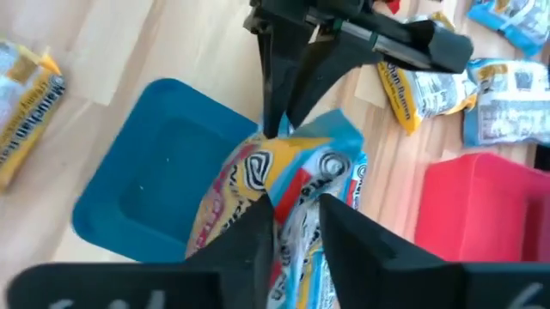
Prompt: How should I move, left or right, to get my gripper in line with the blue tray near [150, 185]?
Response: Left.

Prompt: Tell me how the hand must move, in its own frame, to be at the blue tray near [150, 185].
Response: Left by 122mm; down by 59mm; forward by 132mm.

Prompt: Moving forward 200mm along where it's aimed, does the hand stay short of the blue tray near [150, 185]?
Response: No.

